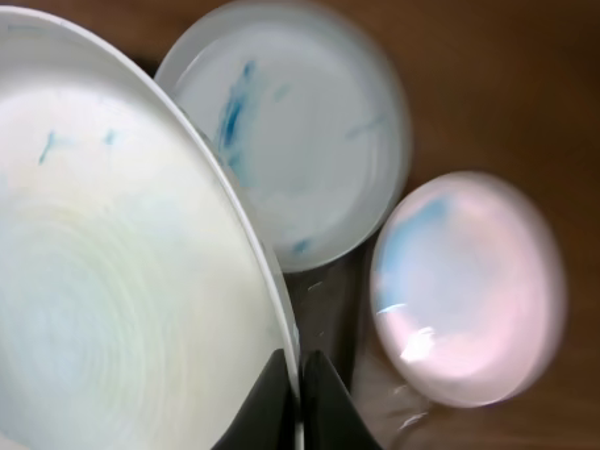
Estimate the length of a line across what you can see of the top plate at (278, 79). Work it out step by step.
Actual size ≈ 20.0 cm
Edge pixels: (227, 5), (375, 227)
Size in pixels = √((375 - 227)² + (227 - 5)²) = 267 px
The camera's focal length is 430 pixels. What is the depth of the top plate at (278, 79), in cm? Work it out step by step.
Depth = focal length × actual size / size in pixels = 430 × 20.0 / 267 = 32.2 cm
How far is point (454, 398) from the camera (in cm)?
32.5
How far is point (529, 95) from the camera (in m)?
0.43
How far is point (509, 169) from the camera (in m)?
0.40
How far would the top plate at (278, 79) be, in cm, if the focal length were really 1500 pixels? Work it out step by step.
Depth = focal length × actual size / size in pixels = 1500 × 20.0 / 267 = 112.4 cm
